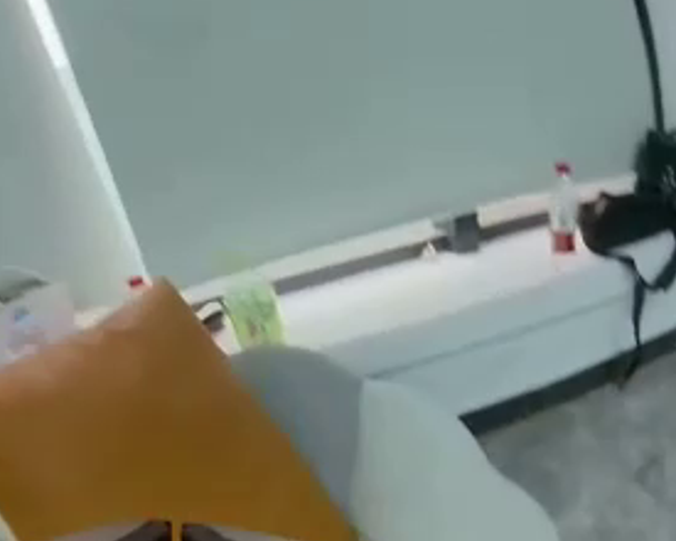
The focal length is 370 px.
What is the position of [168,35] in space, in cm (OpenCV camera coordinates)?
(-29.6, -49.4, 66.6)

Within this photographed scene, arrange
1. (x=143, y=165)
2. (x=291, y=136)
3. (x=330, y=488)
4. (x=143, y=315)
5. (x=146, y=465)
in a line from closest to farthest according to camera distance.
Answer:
(x=146, y=465) → (x=143, y=315) → (x=330, y=488) → (x=143, y=165) → (x=291, y=136)

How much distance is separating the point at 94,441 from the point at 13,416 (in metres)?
0.091

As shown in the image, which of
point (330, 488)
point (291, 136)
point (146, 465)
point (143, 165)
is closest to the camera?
point (146, 465)

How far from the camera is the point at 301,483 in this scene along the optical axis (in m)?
0.453

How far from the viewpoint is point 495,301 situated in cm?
82.4

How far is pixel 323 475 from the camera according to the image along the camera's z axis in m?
0.533

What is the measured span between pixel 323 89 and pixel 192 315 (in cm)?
57.6

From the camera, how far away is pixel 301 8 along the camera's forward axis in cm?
74.5

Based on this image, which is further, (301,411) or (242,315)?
(242,315)

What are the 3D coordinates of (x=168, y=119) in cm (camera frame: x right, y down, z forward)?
(-32.2, -32.6, 70.7)

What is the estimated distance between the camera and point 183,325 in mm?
455

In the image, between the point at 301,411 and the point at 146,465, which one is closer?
the point at 146,465

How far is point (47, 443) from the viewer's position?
260mm

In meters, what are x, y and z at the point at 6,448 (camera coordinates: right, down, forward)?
(-0.304, 0.168, 0.229)

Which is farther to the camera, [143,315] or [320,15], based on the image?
[320,15]

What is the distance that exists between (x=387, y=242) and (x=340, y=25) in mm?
492

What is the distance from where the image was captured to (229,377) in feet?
1.526

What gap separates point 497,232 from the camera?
109.6 cm

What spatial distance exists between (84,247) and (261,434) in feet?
2.171

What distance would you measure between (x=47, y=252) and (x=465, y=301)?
0.965m

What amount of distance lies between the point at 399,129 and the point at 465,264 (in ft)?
1.160

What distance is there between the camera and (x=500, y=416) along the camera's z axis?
3.116ft
